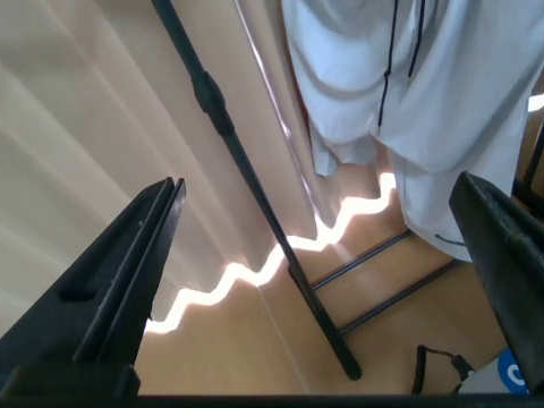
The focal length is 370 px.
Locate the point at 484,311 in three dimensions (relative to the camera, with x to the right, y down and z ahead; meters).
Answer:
(0.560, 0.282, 0.934)

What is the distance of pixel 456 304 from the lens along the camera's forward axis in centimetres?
96.5

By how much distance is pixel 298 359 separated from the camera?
997 mm

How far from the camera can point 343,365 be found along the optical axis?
0.94 metres

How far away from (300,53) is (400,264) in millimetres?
728

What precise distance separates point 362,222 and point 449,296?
13.39 inches

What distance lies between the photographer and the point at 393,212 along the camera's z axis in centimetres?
117.5

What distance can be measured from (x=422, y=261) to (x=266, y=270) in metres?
0.47

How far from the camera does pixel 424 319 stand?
96.7cm

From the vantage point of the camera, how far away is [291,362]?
100.0 centimetres

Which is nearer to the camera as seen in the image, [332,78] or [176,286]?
[332,78]

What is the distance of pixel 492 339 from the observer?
2.922ft

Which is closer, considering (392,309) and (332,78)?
(332,78)

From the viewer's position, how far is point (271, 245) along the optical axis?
111.0cm

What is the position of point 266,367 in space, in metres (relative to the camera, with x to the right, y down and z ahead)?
(-0.013, 0.452, 1.011)

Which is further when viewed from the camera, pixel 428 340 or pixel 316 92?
pixel 428 340

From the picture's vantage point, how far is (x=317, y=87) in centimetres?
61.4

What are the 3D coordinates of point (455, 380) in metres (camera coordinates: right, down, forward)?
(0.446, 0.429, 0.865)

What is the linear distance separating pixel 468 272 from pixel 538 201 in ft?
0.98

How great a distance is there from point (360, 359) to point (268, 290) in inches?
13.43

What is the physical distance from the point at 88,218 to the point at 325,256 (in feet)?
2.23
